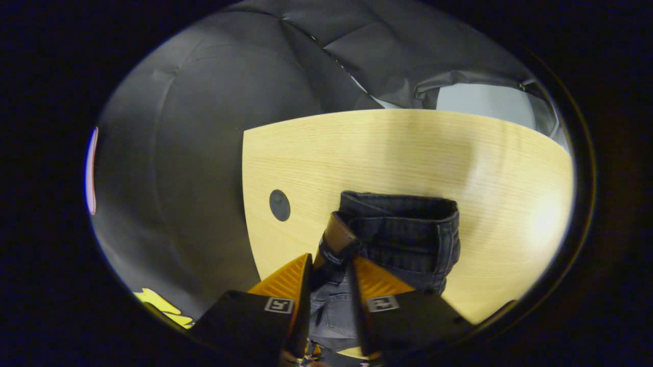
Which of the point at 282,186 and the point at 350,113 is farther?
the point at 282,186

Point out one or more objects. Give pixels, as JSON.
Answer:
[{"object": "waist", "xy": [397, 230]}]

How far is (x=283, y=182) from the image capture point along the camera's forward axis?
27.0 centimetres

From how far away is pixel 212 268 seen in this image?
0.903 ft

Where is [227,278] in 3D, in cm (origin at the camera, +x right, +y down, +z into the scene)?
(-26.7, 27.3, 30.9)

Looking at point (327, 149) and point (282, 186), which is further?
point (282, 186)

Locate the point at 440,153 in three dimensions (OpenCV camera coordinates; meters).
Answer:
(0.108, -0.038, 0.126)

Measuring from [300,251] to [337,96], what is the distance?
0.58 m

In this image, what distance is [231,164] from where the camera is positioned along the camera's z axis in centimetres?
31.6

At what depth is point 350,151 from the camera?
186 millimetres

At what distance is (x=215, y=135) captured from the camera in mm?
263

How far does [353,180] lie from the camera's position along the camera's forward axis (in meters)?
0.19

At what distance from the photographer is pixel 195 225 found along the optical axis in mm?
249

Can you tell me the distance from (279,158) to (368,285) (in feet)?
0.82

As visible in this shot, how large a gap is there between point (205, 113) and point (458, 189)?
16.67 inches

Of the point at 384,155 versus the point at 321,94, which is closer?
the point at 384,155

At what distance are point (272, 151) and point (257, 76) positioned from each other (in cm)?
22.3

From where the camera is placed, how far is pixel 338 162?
7.86 inches
